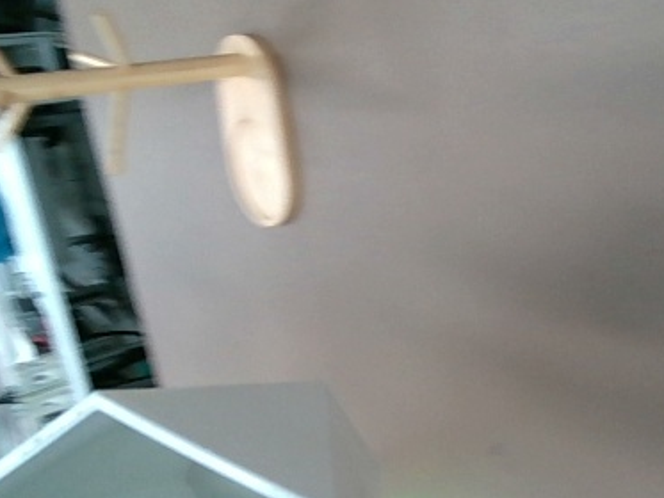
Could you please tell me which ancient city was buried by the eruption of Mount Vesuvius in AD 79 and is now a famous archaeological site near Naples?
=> That city was Pompeii, although nearby Herculaneum was buried as well.
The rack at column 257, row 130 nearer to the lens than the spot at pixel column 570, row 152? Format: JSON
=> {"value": false}
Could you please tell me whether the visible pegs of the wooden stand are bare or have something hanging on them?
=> The visible pegs are bare.
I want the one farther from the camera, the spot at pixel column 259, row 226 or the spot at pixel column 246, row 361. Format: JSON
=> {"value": "spot at pixel column 246, row 361"}
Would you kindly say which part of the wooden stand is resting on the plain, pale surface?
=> Its rounded, oval base is resting on the surface.
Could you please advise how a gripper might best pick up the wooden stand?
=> It would be best to grip it gently but firmly around its main post, keeping clear of the thin pegs, and lift it slowly.
